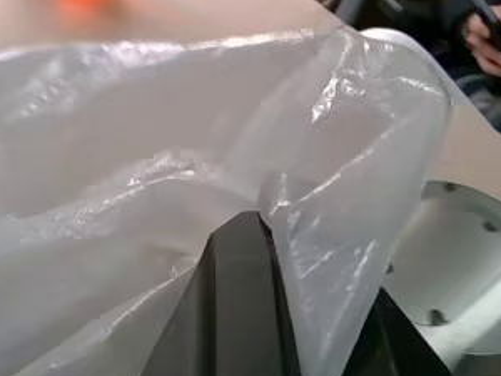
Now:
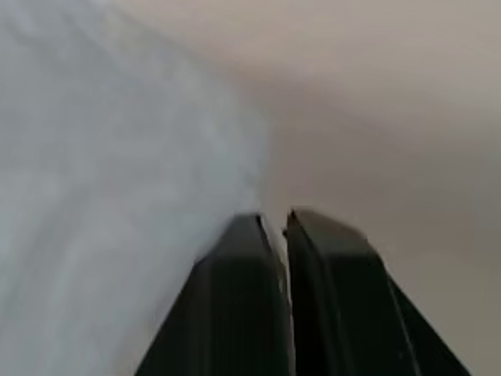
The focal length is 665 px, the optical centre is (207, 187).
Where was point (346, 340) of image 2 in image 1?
on the gripper
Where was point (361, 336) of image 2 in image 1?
on the gripper
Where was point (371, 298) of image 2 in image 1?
on the gripper
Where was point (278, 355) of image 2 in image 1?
on the gripper
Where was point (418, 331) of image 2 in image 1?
on the gripper
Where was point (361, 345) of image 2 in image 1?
on the gripper
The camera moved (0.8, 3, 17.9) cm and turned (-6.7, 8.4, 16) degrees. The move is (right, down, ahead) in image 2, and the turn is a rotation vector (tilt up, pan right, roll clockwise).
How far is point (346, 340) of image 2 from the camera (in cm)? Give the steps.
Match in image 1: it moves with the camera, so can't triangulate
Depth by eye ≈ 6.5 cm
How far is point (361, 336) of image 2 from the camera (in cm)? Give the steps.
Match in image 1: it moves with the camera, so can't triangulate
Depth by eye ≈ 6.5 cm
